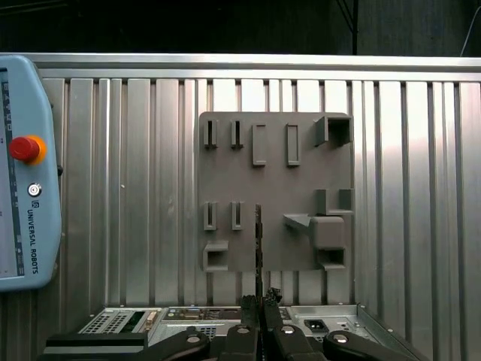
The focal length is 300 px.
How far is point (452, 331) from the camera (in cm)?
41.5
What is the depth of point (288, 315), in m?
0.373
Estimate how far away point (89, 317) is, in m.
0.359
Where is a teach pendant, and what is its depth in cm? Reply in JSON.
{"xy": [23, 188], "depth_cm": 36.6}
